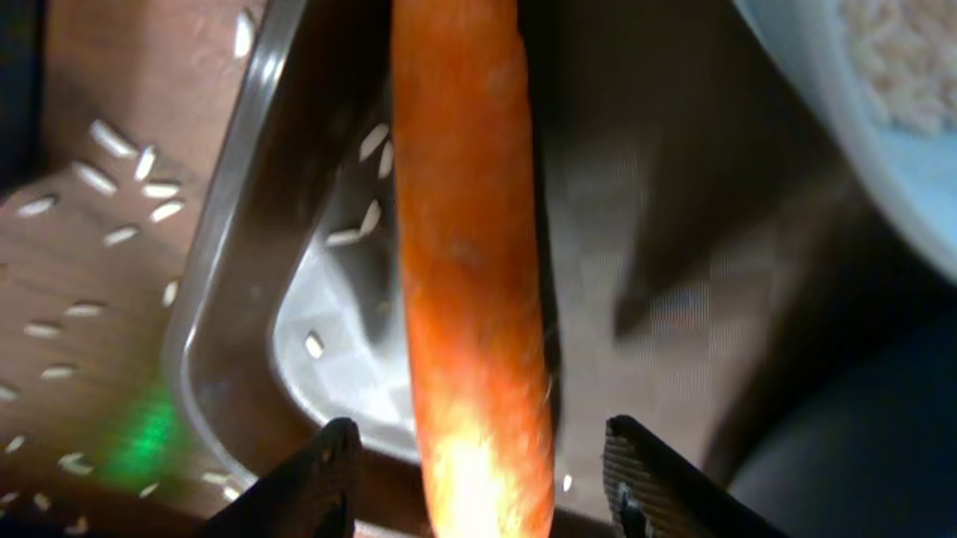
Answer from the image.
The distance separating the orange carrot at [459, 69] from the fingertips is 6.8 cm.
